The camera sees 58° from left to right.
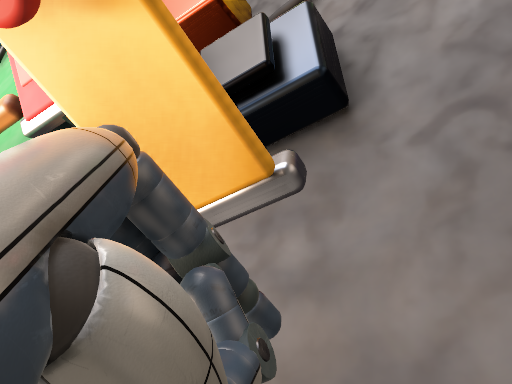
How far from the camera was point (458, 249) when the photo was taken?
0.635 feet

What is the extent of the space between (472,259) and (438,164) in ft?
0.165

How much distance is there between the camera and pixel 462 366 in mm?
172

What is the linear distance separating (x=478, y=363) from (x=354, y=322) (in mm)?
52

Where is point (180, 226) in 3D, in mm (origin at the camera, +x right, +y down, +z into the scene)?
(-23, 10, 139)

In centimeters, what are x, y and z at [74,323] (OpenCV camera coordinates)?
(-3.0, 2.2, 7.6)

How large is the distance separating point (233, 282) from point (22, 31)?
0.372 feet

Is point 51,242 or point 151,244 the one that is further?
point 151,244

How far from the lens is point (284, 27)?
27.8 centimetres

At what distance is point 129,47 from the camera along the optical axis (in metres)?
0.159

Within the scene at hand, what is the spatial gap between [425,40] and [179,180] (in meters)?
0.167

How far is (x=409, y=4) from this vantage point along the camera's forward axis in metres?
0.283

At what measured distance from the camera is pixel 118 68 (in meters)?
0.164

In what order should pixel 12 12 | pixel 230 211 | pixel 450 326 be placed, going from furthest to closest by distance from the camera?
1. pixel 230 211
2. pixel 450 326
3. pixel 12 12

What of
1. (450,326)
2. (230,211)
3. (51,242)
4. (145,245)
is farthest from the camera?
(230,211)

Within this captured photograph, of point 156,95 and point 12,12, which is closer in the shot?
point 12,12

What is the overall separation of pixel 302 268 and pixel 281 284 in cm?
1.4

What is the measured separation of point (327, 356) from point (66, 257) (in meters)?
0.153

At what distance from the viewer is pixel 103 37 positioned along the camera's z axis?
0.519ft

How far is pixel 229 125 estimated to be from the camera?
0.562 feet

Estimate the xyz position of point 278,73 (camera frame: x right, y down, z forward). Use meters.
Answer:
(0.013, -0.066, 0.259)

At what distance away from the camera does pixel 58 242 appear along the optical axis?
0.081m

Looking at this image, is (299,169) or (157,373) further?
(299,169)
